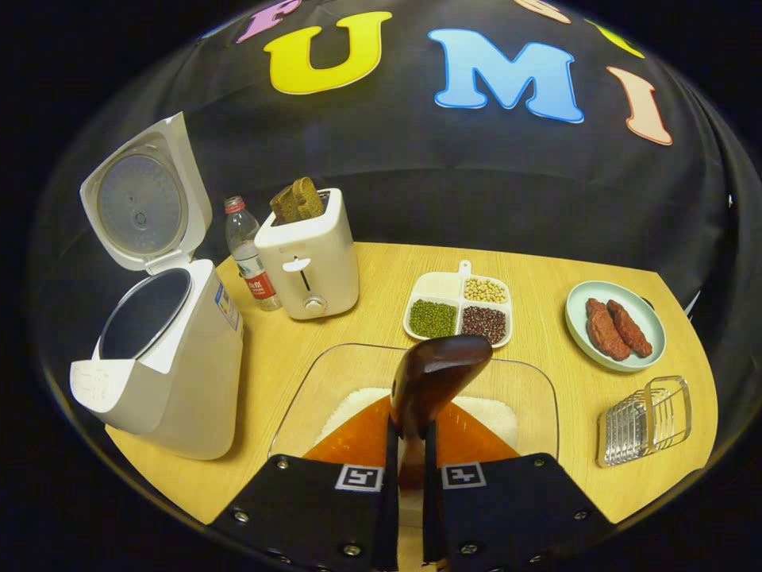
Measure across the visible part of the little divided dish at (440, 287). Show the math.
Real span: about 15.7 cm
Edge pixels: (409, 296), (511, 307)
Span in pixels = sqrt((511 - 409)^2 + (307 - 296)^2) = 103 px
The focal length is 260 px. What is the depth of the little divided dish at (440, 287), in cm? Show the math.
Depth = focal length * real span / span in pixels = 260 * 15.7 / 103 = 39.6 cm
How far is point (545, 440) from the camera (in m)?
0.199
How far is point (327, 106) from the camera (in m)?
0.387
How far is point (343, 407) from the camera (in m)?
0.249
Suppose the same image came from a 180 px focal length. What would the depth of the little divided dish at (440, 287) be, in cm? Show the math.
Depth = focal length * real span / span in pixels = 180 * 15.7 / 103 = 27.4 cm
